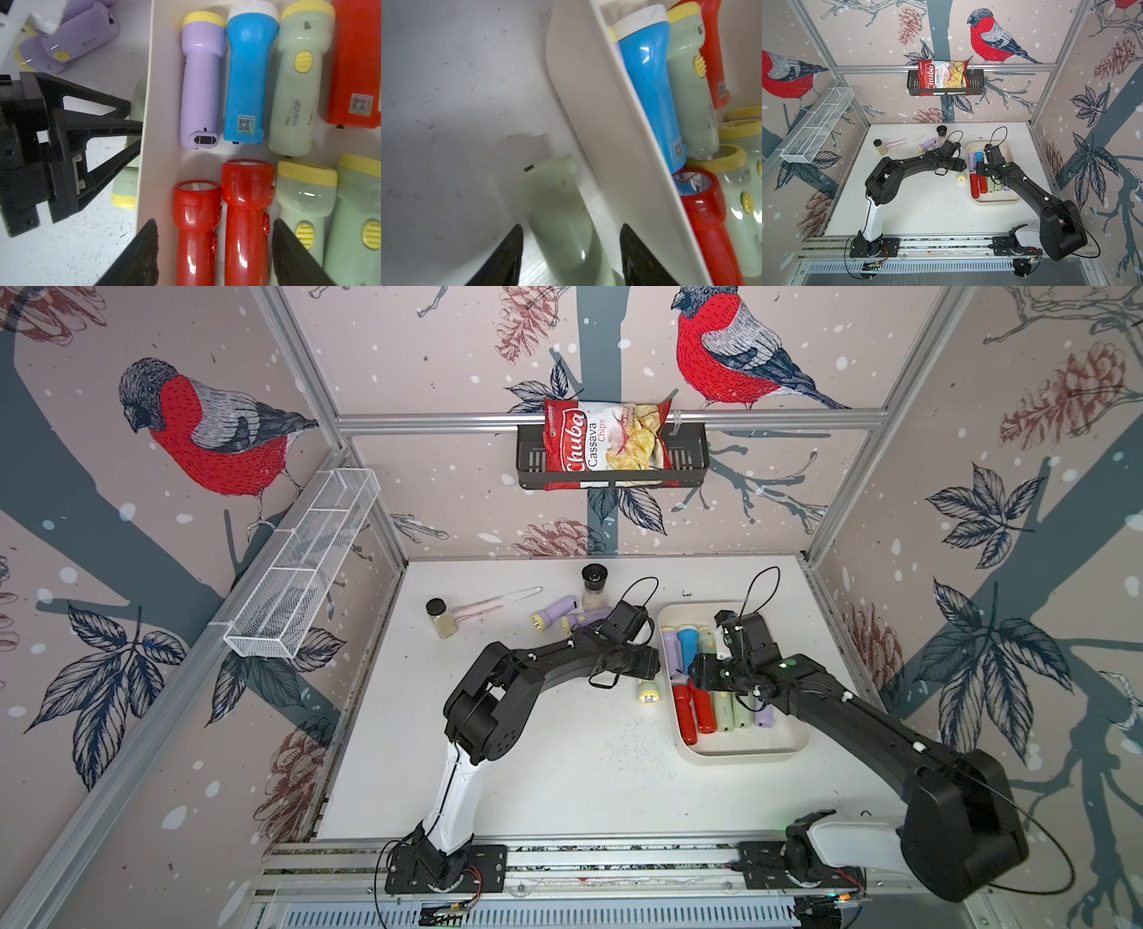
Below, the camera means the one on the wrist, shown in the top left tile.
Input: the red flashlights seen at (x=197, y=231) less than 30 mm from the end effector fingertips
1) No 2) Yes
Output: 1
